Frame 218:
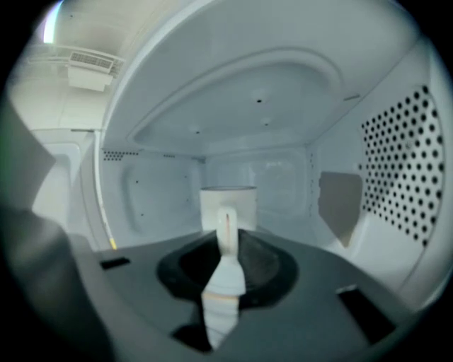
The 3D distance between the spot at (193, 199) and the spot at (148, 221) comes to 134 mm.
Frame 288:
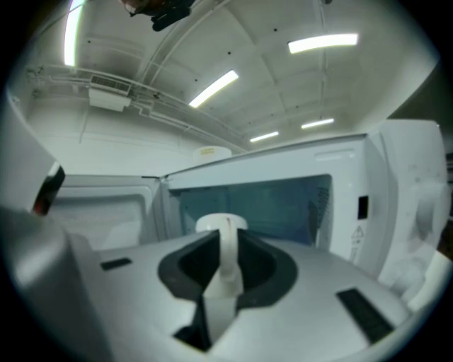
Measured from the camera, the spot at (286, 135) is 4573 mm away.
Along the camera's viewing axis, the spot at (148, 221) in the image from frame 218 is 171 mm out.
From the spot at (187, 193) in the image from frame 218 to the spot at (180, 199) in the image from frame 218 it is 30 mm.
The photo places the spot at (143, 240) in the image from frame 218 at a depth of 148 mm.
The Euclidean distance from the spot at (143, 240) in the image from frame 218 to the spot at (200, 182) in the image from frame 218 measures 214 mm.
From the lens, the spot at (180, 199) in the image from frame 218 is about 250 mm away.
